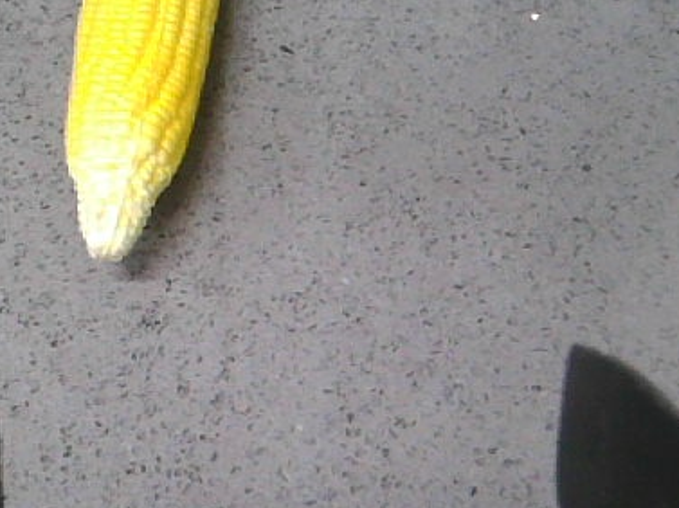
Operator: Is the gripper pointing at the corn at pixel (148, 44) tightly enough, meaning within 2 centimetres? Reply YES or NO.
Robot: NO
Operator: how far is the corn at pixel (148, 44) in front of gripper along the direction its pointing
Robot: 20.7 centimetres
